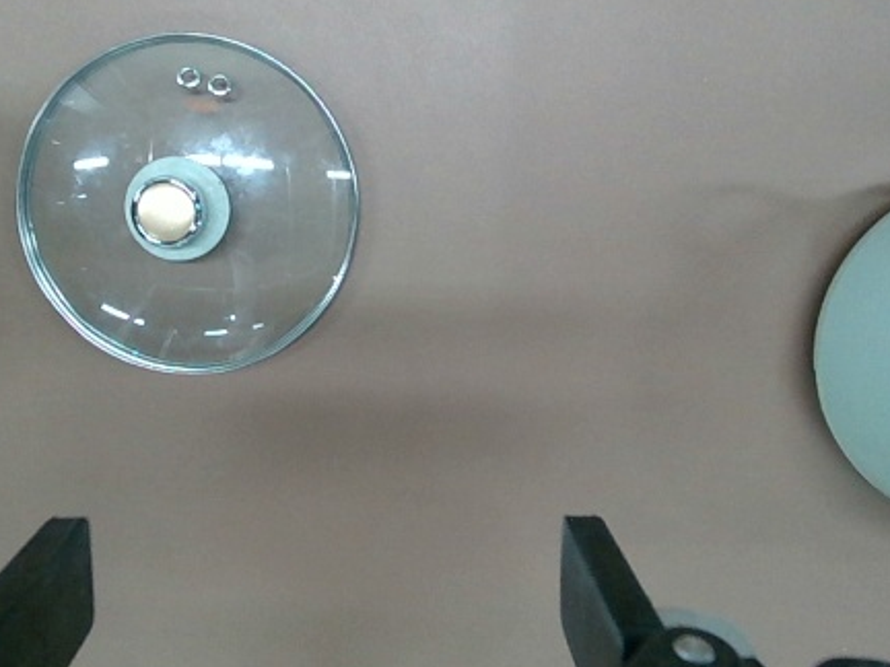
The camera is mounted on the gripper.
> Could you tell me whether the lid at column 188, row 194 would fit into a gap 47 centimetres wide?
Yes.
